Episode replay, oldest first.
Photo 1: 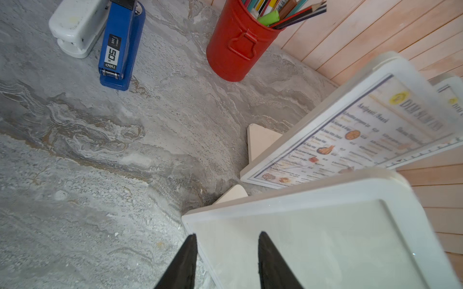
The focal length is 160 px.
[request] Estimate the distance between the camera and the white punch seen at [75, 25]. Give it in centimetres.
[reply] 18.5 centimeters.
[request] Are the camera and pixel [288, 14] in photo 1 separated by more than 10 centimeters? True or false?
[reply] True.
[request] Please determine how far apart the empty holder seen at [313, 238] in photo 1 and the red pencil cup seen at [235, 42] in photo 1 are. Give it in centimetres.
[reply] 24.5 centimeters.
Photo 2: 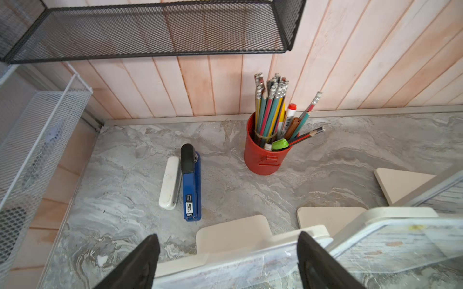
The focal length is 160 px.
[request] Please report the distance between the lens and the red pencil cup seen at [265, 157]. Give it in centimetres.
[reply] 29.4 centimeters.
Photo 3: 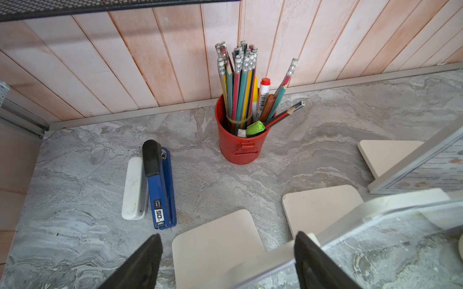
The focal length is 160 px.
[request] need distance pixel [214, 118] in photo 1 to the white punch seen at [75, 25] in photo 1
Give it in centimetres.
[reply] 19.7 centimeters.
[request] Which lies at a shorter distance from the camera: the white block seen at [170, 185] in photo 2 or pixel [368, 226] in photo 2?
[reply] Pixel [368, 226] in photo 2.
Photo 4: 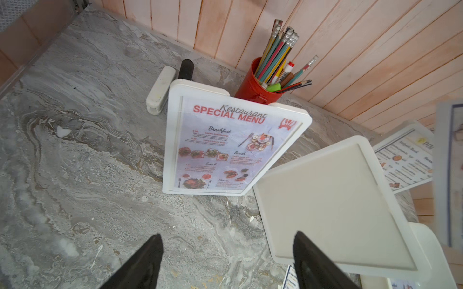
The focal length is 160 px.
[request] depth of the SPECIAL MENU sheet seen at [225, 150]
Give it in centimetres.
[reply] 22.2 centimeters.
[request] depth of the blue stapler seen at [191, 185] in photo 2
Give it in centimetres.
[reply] 32.5 centimeters.
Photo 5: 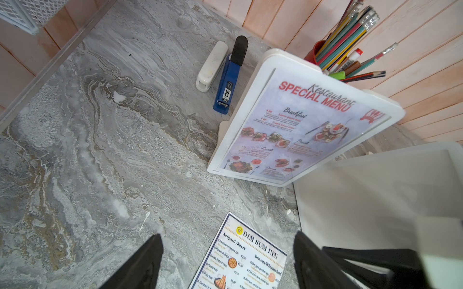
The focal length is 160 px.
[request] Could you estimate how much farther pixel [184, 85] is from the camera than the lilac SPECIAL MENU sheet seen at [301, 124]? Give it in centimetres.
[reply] 14.2 centimeters.
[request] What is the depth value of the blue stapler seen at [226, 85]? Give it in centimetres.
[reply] 31.4 centimeters.
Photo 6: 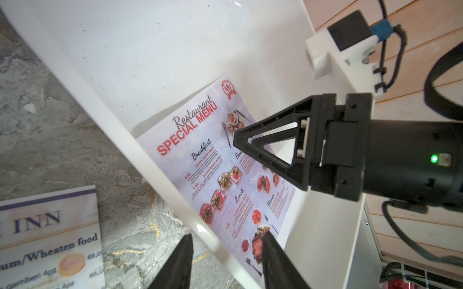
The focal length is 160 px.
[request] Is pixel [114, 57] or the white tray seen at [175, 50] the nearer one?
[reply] Pixel [114, 57].
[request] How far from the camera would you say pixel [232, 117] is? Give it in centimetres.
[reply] 19.9 centimeters.
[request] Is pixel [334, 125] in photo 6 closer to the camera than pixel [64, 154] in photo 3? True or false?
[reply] True.
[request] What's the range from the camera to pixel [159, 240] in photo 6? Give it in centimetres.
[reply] 14.5 centimeters.
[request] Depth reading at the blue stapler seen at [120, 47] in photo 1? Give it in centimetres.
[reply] 19.8 centimeters.
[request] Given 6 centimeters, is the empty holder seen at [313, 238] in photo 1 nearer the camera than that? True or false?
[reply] False.
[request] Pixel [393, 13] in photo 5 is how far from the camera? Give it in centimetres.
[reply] 33.6 centimeters.
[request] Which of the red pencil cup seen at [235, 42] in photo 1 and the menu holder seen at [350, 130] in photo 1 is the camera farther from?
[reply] The red pencil cup.
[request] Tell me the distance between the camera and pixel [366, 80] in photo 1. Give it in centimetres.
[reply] 12.7 centimeters.
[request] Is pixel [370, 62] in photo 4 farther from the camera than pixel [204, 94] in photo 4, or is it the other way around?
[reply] Pixel [370, 62] in photo 4.
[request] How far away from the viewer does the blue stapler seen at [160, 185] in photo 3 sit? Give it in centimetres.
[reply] 27.7 centimeters.
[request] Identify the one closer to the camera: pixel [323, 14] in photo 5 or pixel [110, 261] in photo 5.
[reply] Pixel [110, 261] in photo 5.
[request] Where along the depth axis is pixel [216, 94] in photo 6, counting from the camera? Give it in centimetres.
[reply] 18.8 centimeters.
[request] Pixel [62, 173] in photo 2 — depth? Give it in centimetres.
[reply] 39.7 centimeters.
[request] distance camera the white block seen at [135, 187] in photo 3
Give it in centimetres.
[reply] 28.2 centimeters.
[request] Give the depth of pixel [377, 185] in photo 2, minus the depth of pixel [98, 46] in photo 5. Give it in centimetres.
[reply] 5.8 centimeters.
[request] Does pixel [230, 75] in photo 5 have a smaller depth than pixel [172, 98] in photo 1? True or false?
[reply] False.
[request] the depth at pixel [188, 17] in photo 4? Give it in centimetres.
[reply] 39.5 centimeters.
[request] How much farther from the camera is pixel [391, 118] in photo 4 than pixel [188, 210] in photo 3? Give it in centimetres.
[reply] 28.7 centimeters.
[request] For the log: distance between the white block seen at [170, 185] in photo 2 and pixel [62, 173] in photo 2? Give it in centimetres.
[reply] 29.5 centimeters.
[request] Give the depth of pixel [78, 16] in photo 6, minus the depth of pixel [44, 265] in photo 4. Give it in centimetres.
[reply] -10.1 centimeters.
